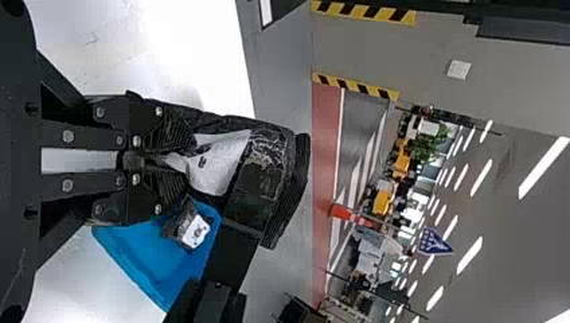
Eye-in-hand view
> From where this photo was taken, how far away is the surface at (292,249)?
It's roughly 159.6 in from the lens.
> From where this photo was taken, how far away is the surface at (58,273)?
It's roughly 15.6 in from the lens.
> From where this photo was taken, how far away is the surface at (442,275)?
It's roughly 241.7 in from the lens.
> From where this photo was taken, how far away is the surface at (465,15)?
It's roughly 47.6 in from the lens.
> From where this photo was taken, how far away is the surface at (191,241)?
It's roughly 21.3 in from the lens.
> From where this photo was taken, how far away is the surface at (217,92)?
It's roughly 21.9 in from the lens.
